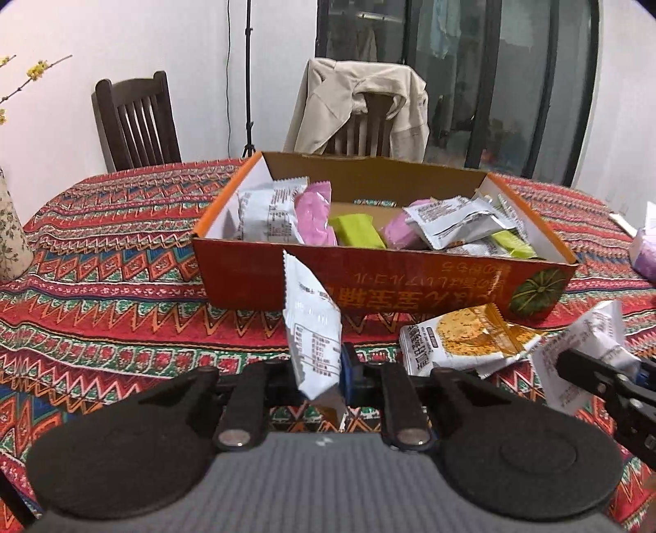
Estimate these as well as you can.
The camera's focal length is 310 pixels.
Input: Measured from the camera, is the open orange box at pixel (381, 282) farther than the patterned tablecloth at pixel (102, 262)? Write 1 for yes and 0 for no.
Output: 0
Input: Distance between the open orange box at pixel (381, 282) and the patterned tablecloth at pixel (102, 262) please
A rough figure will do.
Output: 1 ft
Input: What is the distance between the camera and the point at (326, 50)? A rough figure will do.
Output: 5 ft
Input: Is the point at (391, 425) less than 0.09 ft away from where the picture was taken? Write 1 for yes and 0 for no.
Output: 0
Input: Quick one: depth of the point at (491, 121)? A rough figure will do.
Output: 6 ft
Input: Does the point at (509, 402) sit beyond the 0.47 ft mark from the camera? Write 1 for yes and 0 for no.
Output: 0
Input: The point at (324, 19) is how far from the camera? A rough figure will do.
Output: 4 ft
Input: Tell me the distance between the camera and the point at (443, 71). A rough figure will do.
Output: 6 ft
